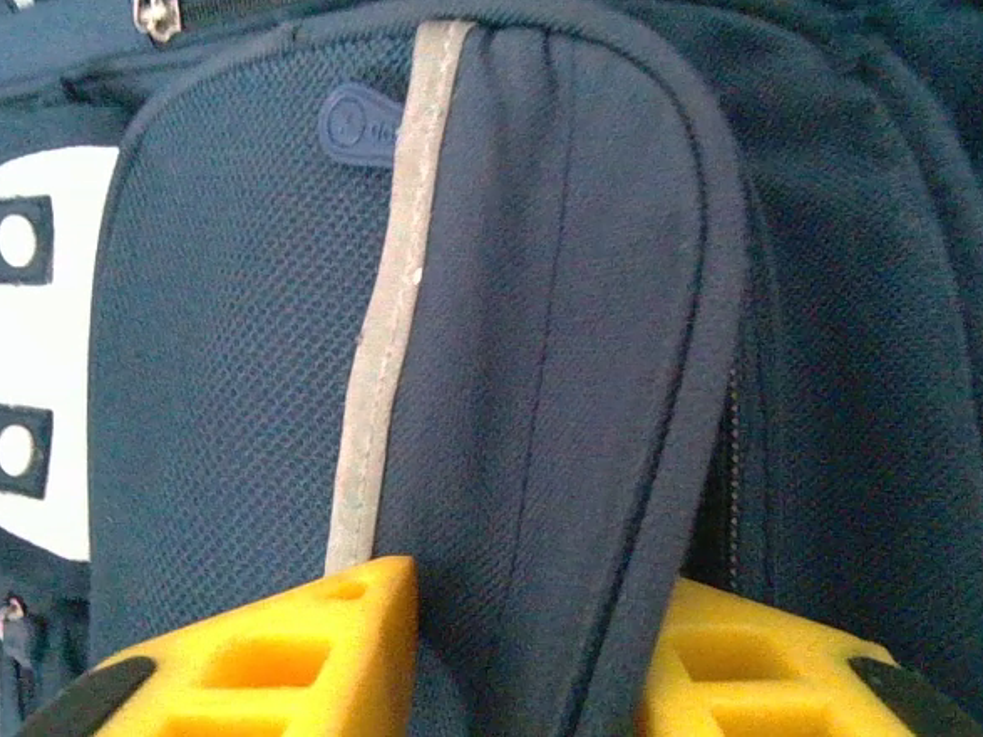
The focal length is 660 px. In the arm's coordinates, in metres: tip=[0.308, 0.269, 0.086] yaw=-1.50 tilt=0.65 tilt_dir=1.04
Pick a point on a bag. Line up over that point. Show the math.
Bag: at (533, 354)
Going straight down, the gripper lands at: (503, 591)
Offset right in the picture ≈ 0.003 m
Offset up in the picture ≈ 0.034 m
Picture right, in the arm's axes = (cos(yaw), sin(yaw)) = (cos(-1.50), sin(-1.50)) = (0.071, -0.997)
Picture up, in the arm's axes = (-sin(yaw), cos(yaw)) = (0.997, 0.071)
Move = offset right · picture right + offset up · picture up = 0.003 · (0.071, -0.997) + 0.034 · (0.997, 0.071) = (0.034, -0.001) m
Target = tip + move = (0.308, 0.269) + (0.034, -0.001) = (0.342, 0.268) m
Distance to move = √(0.034² + (-0.001)²) = 0.034 m
Lined up already (within 0.02 m)? 0.034 ≥ 0.02, so no
